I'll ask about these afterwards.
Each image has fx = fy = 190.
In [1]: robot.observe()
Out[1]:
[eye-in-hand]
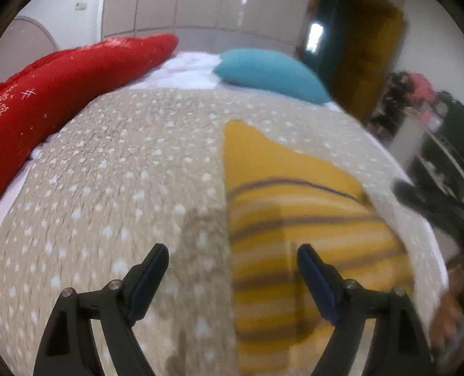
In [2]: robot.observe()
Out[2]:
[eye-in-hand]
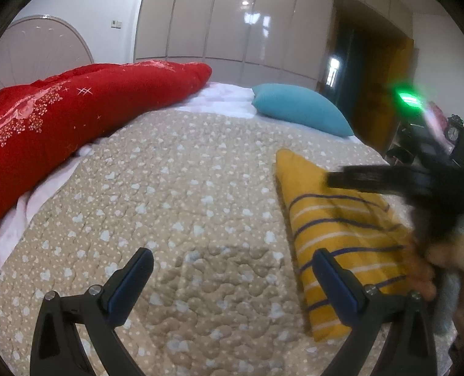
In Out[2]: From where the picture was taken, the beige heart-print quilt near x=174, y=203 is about 0.254 meters away.
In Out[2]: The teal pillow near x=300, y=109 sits 0.647 meters from the camera.
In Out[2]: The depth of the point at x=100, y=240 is 0.179 meters.
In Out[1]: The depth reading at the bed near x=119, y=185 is 0.228 meters.
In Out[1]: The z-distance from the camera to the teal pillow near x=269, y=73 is 0.556 meters.
